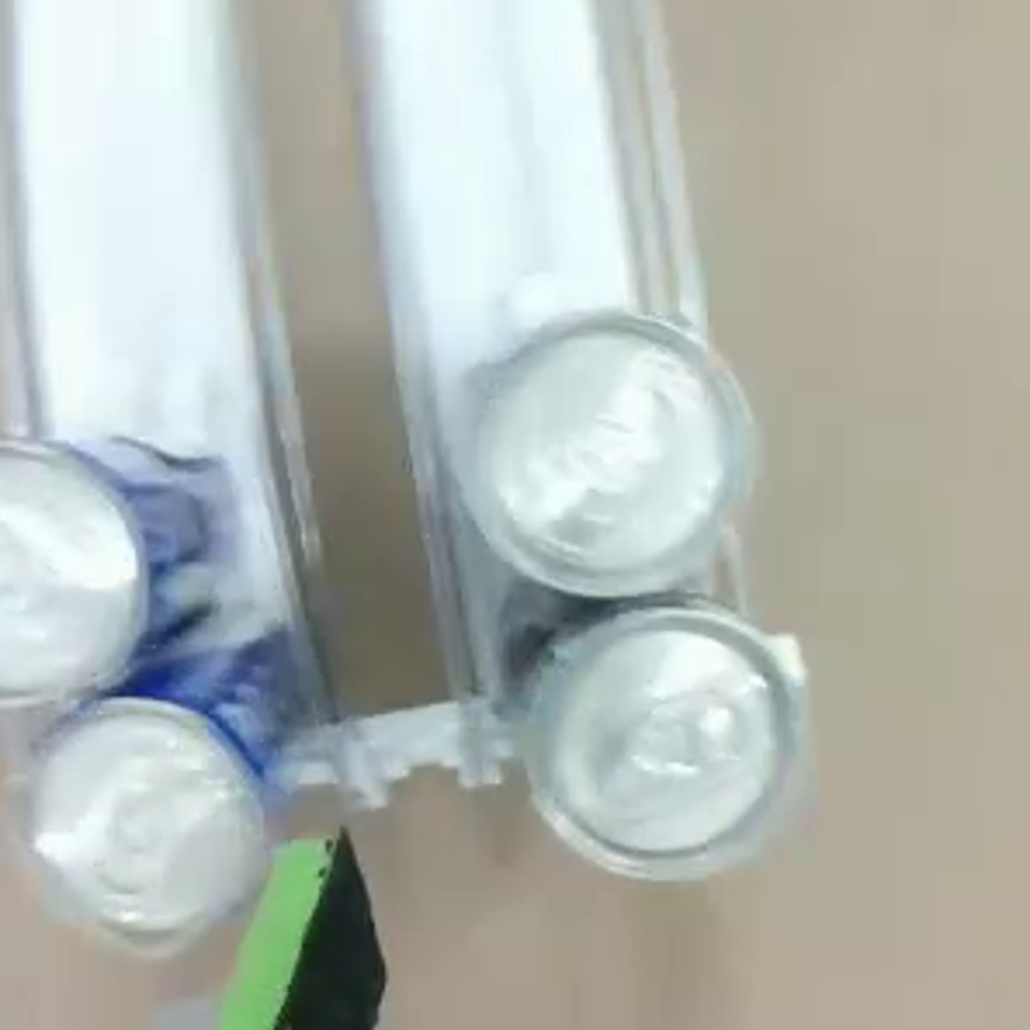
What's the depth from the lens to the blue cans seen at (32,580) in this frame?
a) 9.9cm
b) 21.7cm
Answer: b)
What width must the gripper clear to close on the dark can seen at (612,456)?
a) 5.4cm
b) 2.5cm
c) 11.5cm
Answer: a)
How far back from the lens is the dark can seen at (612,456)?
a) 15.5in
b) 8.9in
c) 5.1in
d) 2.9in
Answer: b)
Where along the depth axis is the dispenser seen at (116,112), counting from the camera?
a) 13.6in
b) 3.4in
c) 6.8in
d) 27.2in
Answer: a)
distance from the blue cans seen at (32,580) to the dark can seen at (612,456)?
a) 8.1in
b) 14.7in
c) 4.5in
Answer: c)
